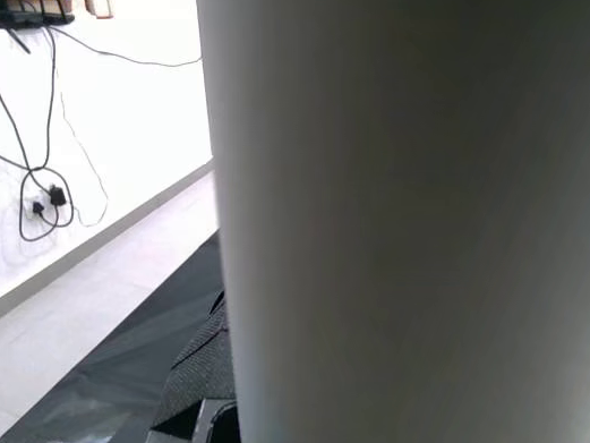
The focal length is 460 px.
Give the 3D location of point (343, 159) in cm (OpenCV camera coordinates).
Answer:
(0.5, -0.6, 4.8)

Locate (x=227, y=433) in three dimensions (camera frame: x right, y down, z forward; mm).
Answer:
(-10, 32, 71)

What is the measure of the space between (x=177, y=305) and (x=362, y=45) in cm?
41.4

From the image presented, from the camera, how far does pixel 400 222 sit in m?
0.048

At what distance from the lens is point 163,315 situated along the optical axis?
419 millimetres

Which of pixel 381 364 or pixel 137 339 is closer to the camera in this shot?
pixel 381 364

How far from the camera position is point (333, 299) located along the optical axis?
5.2 centimetres

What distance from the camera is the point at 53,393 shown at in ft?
1.148

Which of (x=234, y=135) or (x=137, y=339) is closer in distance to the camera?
(x=234, y=135)

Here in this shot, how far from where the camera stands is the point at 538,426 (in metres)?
0.055

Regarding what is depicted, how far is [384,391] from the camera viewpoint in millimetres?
54

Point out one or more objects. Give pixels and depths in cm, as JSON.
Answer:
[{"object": "leg", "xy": [405, 206], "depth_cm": 4.7}]

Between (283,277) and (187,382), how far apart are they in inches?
1.40

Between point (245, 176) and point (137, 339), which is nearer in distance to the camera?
point (245, 176)

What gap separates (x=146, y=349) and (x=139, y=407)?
0.058 meters

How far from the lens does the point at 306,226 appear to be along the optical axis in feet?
0.167

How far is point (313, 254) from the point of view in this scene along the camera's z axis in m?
0.051

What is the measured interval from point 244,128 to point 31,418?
1.191ft
